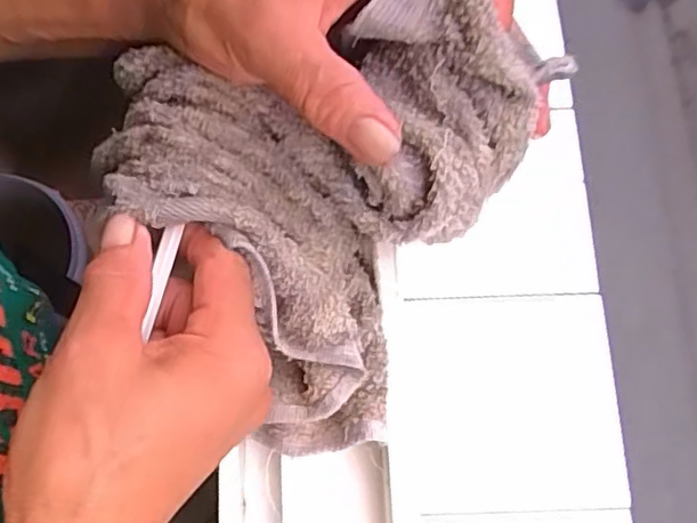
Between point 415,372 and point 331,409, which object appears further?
point 415,372

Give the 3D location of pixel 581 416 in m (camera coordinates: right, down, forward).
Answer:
(0.109, 0.072, 0.326)

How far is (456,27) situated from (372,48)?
0.121 feet

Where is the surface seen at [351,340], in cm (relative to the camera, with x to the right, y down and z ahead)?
(0.1, 3.0, 26.3)

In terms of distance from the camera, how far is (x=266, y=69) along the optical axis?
0.782ft

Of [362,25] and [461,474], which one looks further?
[461,474]

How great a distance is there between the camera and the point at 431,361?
331 mm

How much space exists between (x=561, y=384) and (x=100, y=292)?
217 millimetres

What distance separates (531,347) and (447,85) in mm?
144

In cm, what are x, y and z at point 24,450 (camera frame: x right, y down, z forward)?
(-9.5, 5.5, 19.5)

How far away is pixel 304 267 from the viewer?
256 millimetres

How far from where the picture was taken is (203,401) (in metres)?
0.21

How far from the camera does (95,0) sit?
270mm

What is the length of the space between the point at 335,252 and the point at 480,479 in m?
0.13

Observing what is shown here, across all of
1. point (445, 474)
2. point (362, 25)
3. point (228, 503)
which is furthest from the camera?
point (445, 474)

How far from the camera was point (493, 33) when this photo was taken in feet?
0.77

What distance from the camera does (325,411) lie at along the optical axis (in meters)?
0.26

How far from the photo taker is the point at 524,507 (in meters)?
0.31

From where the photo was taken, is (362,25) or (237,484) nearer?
(362,25)

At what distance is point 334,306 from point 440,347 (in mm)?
92

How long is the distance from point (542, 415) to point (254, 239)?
16.6 cm

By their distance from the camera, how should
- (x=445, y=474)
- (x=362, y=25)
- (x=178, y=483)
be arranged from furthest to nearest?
(x=445, y=474), (x=362, y=25), (x=178, y=483)

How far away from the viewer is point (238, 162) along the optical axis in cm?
26.0
